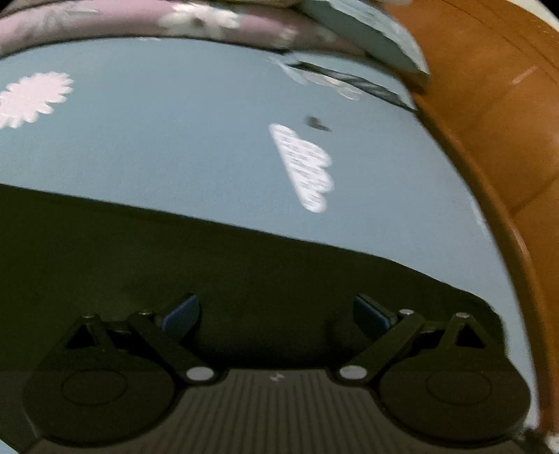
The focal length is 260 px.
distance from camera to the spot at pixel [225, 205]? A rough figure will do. ~230 mm.
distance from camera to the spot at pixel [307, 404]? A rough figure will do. ~49 mm.
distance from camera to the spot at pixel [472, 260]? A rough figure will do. ~374 mm.
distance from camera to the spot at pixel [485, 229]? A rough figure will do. ~471 mm.
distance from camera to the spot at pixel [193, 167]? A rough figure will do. ~238 mm.
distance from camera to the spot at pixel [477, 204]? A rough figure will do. ~514 mm.
